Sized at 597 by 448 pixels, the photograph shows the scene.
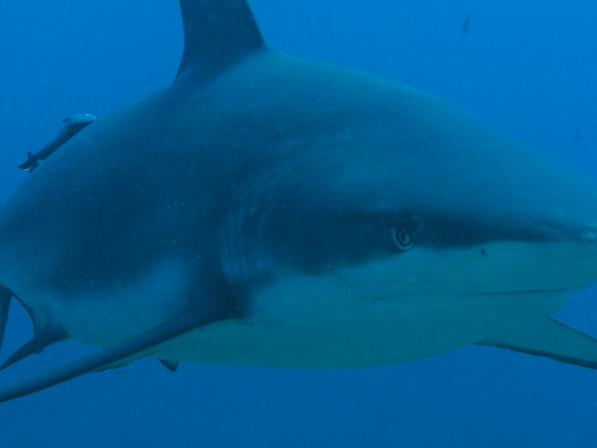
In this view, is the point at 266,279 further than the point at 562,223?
Yes

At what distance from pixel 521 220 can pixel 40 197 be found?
2.29 meters

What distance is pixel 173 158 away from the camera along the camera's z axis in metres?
2.48

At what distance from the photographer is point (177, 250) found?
2.27 m

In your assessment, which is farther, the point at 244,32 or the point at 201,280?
the point at 244,32

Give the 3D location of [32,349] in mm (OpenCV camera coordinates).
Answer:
(-1275, 600, 2651)

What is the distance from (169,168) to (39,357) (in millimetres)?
40365

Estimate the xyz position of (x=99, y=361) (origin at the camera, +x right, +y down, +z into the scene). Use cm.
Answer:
(-66, 46, 187)

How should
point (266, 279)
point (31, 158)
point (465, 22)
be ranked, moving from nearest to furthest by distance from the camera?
1. point (266, 279)
2. point (31, 158)
3. point (465, 22)

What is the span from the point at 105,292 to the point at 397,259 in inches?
53.2

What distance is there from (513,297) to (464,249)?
0.26m

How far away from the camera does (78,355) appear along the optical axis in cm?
3653

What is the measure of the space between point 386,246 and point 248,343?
825mm

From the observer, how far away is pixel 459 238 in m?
1.68

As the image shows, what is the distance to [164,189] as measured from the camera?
2417mm

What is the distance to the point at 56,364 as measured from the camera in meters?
41.8

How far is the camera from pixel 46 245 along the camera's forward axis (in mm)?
2744

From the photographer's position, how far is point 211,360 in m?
2.70

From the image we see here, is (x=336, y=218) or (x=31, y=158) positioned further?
(x=31, y=158)

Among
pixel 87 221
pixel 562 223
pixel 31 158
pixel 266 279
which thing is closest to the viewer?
pixel 562 223

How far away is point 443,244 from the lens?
171 centimetres

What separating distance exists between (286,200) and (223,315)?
1.53 feet

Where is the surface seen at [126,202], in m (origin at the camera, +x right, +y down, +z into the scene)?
(-0.77, -0.10, 2.51)
